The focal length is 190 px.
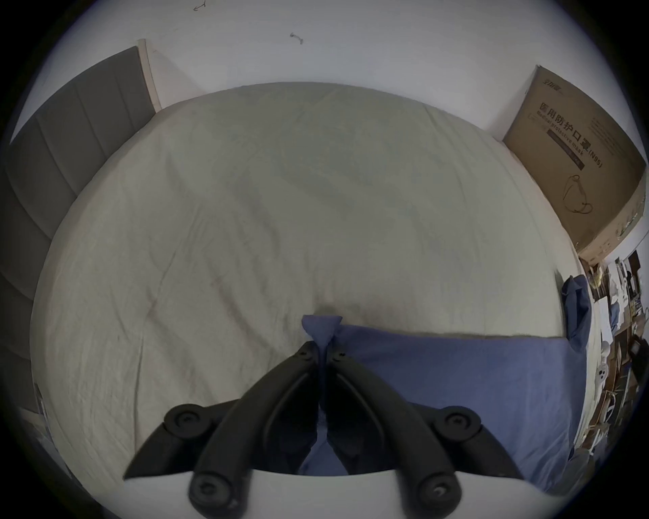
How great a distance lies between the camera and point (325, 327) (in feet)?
0.380

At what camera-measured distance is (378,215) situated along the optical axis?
0.547ft

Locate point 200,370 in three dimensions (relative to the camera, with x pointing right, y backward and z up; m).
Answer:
(-0.082, -0.096, -0.073)

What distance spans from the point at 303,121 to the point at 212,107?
0.296 metres

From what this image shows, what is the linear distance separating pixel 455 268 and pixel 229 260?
0.190 meters

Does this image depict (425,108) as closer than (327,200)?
No

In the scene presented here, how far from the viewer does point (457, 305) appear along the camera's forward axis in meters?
0.131

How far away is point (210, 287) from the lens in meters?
0.124

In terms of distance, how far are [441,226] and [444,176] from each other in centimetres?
10.7

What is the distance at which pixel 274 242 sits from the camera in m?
0.145

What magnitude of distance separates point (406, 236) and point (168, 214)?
235 mm

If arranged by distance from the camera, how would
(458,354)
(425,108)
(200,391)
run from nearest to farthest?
(200,391) < (458,354) < (425,108)

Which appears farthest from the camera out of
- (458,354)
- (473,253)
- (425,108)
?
(425,108)

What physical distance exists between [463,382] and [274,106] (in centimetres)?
49.7

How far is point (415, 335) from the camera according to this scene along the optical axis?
0.391 ft

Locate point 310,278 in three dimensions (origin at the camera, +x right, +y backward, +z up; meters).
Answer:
(-0.010, -0.133, -0.013)

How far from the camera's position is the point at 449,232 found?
167mm

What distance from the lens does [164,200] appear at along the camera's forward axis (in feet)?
0.529

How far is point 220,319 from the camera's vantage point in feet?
0.373

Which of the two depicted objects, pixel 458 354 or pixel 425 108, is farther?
pixel 425 108

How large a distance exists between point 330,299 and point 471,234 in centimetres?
17.2

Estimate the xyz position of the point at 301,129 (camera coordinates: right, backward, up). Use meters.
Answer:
(-0.034, -0.240, 0.193)

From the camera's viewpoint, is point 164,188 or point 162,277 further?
point 164,188
